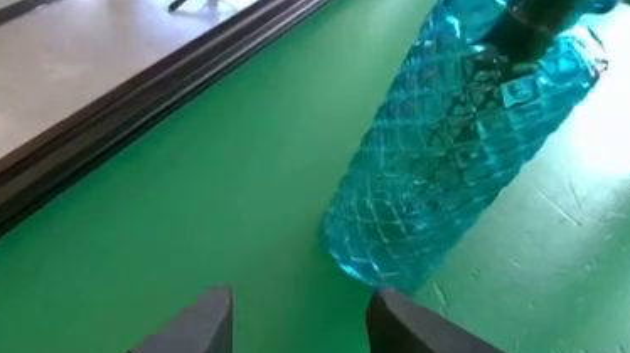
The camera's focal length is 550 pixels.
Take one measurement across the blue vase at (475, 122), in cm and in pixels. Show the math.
Physical size: about 5.0 cm
Endpoints: (394, 79), (534, 154)
Size in pixels = sqrt((534 - 394)^2 + (154 - 79)^2) = 159 px
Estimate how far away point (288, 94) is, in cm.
31.9
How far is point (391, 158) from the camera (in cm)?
19.2
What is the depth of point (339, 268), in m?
0.243
